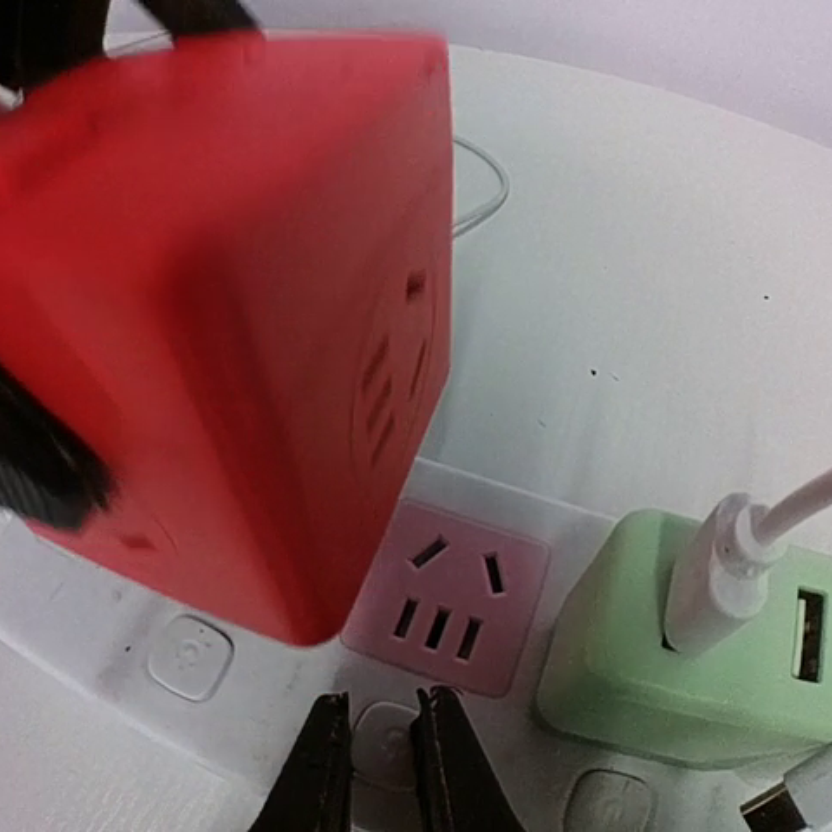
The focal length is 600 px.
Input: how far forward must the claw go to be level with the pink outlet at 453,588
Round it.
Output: 1 in or so.
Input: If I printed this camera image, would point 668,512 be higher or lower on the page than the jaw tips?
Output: Point 668,512 is higher in the camera image.
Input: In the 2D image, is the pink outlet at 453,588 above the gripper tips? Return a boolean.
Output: True.
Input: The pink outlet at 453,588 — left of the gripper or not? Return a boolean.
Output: false
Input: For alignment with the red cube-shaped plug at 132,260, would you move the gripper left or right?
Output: Left, judging by the image.
